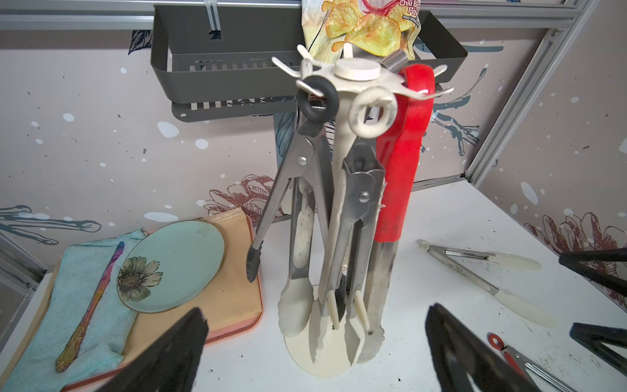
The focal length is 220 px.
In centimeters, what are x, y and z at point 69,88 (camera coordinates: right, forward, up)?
(-36.9, 33.3, 14.7)

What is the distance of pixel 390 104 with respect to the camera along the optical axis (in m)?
0.11

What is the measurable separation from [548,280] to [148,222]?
0.90 metres

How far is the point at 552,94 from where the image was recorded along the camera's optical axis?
540 mm

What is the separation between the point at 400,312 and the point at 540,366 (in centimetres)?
22.7

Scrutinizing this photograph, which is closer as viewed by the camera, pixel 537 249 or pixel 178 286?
pixel 178 286

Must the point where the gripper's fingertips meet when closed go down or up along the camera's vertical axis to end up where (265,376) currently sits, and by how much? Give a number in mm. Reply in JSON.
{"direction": "down", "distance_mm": 222}

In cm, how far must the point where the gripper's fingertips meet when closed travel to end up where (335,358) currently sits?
34.2

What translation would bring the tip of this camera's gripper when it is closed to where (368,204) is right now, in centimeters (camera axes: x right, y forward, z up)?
(3.1, 2.9, 4.4)

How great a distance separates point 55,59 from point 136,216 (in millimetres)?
289

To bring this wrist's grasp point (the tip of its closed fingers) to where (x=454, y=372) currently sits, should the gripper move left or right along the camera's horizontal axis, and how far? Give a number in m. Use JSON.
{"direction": "right", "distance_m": 0.050}

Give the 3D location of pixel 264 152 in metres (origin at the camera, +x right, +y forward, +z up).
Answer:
(-0.112, 0.511, 0.086)

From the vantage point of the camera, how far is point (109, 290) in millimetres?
412

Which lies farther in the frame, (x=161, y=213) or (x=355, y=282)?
(x=161, y=213)

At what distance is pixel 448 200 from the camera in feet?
2.13

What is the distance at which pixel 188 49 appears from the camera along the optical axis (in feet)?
1.01

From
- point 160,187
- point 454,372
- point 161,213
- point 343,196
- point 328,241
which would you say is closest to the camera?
point 454,372

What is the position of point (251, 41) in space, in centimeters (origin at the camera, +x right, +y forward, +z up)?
(-8.8, 32.2, 20.5)

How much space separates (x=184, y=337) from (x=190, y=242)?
0.48 metres

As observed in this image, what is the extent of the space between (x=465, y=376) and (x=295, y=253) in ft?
0.41

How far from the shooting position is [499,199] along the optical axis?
70.5 cm

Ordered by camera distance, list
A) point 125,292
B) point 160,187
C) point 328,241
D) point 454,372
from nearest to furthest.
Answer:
1. point 454,372
2. point 328,241
3. point 125,292
4. point 160,187

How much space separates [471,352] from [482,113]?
79.5cm

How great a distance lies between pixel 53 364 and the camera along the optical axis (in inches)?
13.30

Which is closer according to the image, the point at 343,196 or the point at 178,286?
the point at 343,196

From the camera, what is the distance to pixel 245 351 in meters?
0.37

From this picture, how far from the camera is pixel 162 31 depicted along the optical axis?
26.7cm
